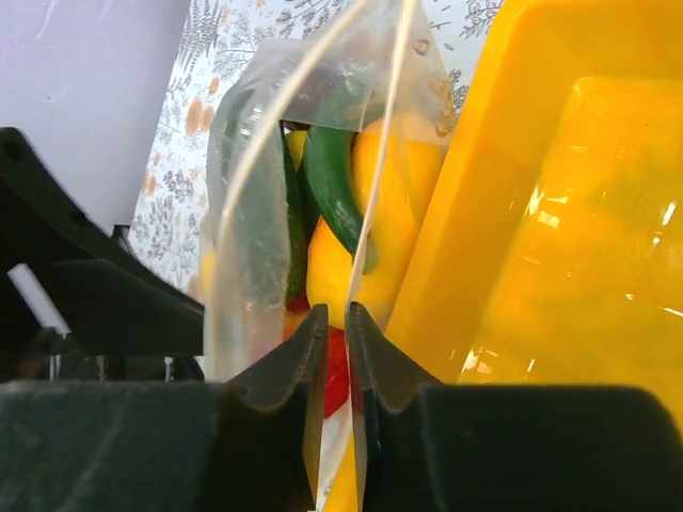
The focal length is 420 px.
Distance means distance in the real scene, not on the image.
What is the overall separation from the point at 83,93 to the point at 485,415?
692 mm

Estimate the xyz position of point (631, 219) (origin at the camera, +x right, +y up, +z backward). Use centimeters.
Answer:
(12.4, 1.8, -17.7)

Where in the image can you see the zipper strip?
[383,138]

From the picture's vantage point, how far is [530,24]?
0.160 m

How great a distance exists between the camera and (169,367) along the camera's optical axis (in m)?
0.464

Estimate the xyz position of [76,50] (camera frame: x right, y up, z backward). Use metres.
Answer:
(-0.348, 0.275, -0.543)

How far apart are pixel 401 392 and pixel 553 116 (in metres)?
0.175

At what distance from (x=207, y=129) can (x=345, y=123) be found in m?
0.357

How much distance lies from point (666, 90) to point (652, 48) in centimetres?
2.5

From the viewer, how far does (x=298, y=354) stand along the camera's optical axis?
9.6cm

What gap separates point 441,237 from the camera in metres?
0.174

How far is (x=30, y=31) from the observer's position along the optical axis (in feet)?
1.672

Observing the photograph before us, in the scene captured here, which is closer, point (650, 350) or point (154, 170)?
point (650, 350)

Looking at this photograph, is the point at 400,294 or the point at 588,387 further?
the point at 400,294

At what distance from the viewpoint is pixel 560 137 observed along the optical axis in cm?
20.0

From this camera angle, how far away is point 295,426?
0.211 ft

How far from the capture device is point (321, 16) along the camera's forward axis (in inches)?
13.74

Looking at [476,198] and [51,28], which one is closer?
[476,198]
